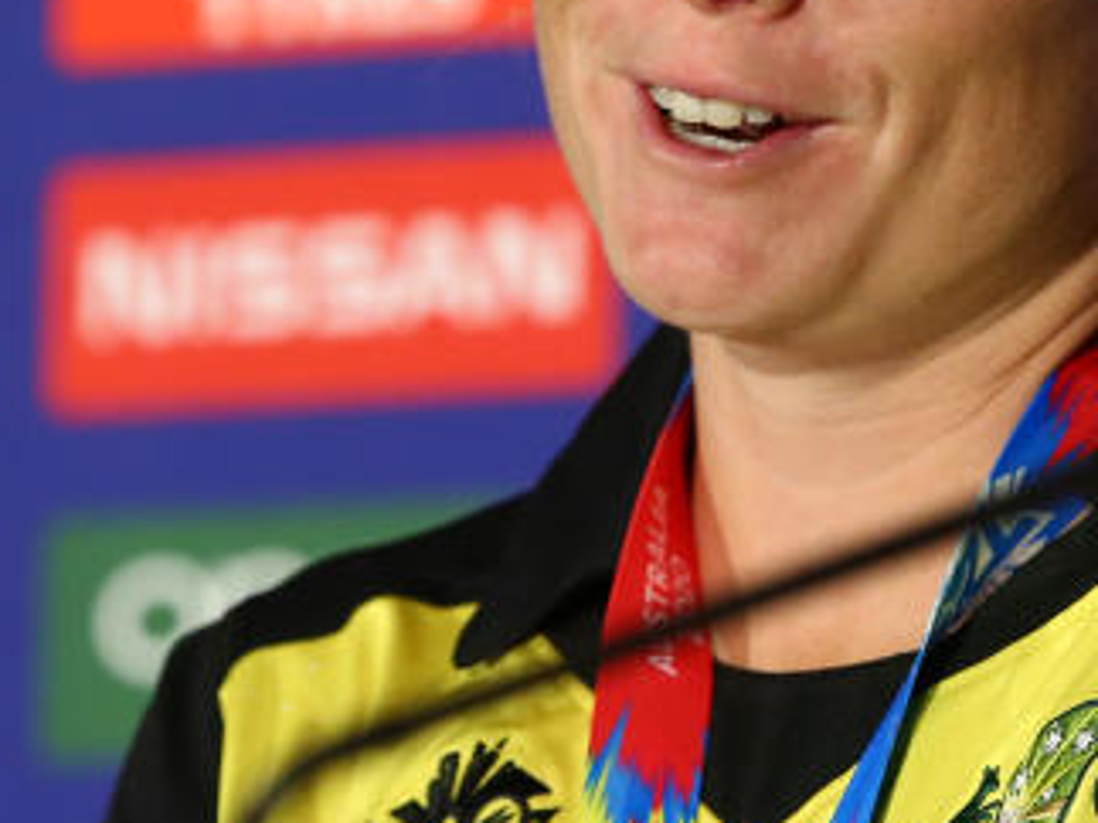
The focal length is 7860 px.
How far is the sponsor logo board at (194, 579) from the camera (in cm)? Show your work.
Opposite edges: (53, 527), (465, 508)
True size ≈ 25.2 cm
Size in the image = √((465 - 53)² + (527 - 508)²) = 412 px
Distance = focal length · true size / size in the image = 7860 · 25.2 / 412 = 480.8 cm
